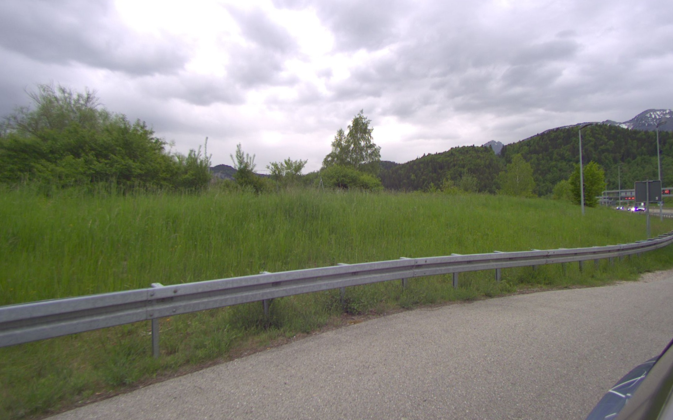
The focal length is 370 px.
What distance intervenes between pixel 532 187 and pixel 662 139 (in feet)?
63.9

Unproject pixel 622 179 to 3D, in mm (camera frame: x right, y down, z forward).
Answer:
(61176, -6188, 80124)

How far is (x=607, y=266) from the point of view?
1051 cm

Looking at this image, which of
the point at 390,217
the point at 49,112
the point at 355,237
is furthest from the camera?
the point at 49,112

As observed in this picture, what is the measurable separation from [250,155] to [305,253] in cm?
927

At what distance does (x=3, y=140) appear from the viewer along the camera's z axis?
10206 mm

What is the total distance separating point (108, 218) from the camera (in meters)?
6.13

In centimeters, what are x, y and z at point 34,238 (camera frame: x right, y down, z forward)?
(-485, 44, 576)

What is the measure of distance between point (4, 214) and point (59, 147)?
6.05 m

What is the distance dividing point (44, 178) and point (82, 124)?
371 cm

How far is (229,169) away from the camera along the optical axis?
1596 centimetres

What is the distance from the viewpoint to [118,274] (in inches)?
219

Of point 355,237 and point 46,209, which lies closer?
point 46,209

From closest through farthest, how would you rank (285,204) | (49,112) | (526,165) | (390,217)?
1. (285,204)
2. (390,217)
3. (49,112)
4. (526,165)

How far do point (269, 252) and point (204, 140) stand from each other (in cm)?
837

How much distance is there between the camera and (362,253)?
28.4ft

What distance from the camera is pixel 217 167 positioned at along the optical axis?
51.1 ft

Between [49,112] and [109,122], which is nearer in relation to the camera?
[49,112]

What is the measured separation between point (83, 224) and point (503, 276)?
823cm

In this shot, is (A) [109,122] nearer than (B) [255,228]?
No

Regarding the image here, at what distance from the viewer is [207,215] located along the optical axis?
8.47m

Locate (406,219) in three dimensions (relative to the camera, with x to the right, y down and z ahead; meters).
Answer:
(2.15, 0.30, 11.45)

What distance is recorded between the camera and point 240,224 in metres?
8.81
